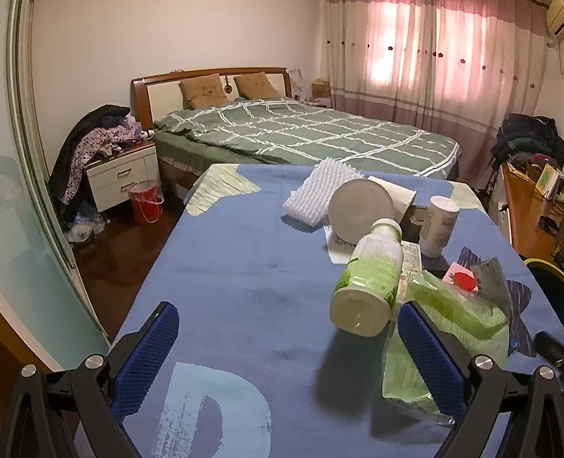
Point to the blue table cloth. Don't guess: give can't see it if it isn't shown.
<243, 293>

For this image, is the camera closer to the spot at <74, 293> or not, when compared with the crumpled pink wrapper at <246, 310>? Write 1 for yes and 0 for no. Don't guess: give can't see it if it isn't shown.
can't see it

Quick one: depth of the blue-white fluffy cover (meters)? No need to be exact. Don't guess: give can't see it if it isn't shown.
can't see it

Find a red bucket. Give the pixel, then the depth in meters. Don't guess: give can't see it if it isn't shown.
<147, 206>, 1.72 m

